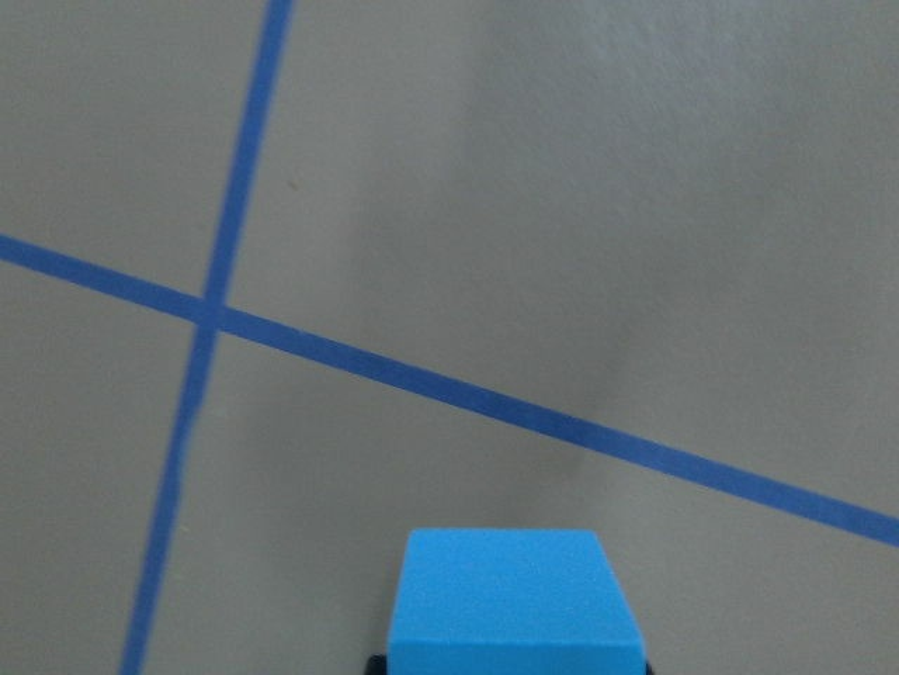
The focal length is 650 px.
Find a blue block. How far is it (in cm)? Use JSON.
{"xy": [492, 601], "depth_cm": 13.4}
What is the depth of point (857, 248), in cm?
23.1
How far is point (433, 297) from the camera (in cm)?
25.0
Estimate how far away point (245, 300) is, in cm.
25.9
